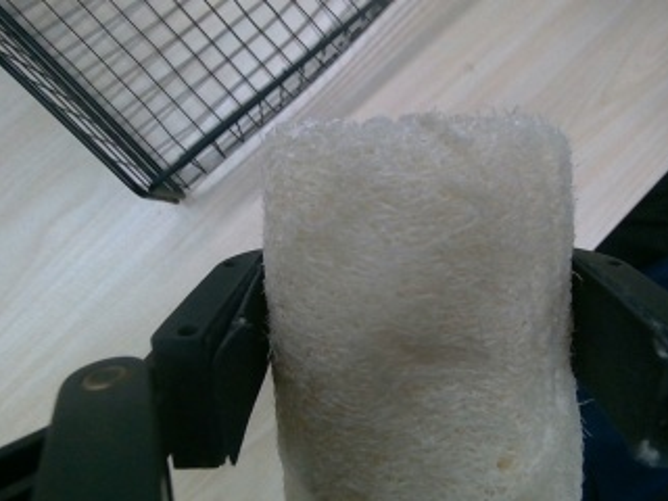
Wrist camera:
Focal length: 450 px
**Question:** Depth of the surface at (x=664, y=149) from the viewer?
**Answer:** 30.4 cm, roughly.

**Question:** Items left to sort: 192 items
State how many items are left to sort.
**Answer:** 192 items

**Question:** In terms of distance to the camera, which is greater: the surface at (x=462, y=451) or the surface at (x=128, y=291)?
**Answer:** It's the surface at (x=128, y=291).

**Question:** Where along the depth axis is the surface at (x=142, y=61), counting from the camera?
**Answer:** Roughly 25.3 cm from the viewpoint.

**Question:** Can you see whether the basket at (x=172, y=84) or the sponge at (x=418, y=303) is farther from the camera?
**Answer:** The more distant is the basket.

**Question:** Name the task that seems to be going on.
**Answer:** picking up or moving a fuzzy, pale object

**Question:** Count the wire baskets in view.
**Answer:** There is one wire basket.

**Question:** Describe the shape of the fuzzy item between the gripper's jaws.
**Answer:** roughly rectangular, with rounded edges

